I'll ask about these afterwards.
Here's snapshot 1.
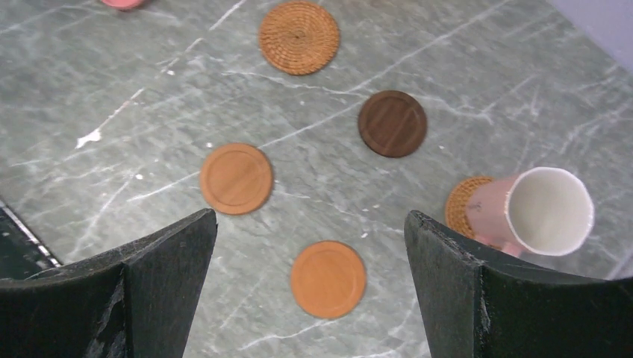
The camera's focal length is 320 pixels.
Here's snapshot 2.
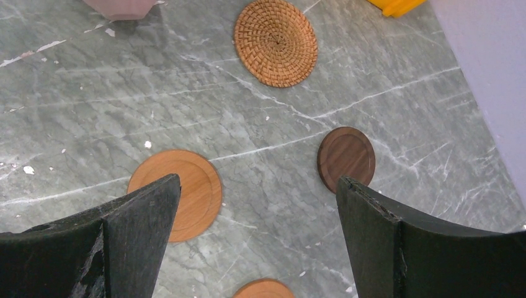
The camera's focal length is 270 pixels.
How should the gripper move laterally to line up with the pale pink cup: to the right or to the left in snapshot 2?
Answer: left
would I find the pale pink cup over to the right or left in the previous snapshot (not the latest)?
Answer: right
